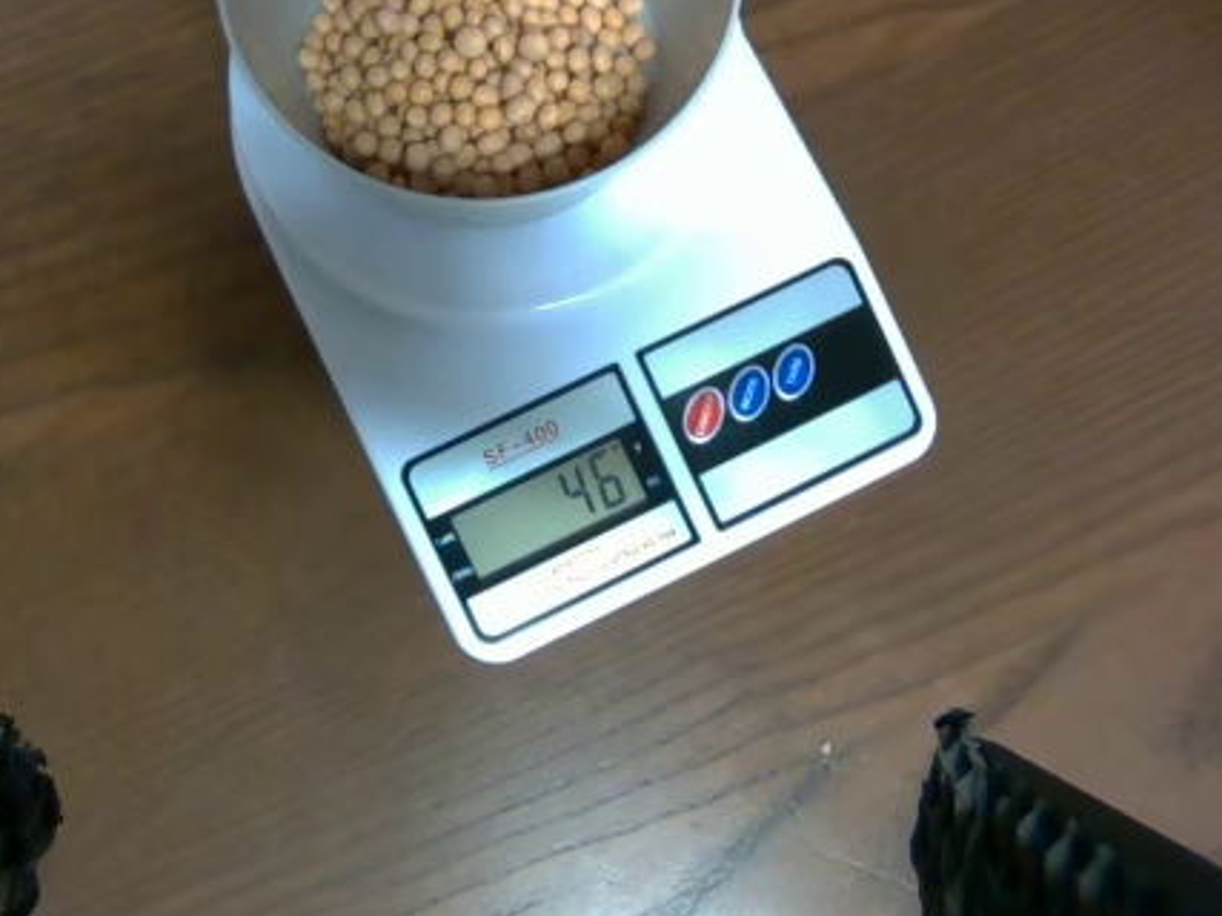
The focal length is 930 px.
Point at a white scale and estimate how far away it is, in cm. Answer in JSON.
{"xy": [628, 376], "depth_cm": 25.9}
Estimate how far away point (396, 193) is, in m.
0.201
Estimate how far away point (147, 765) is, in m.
0.264
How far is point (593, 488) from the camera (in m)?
0.259
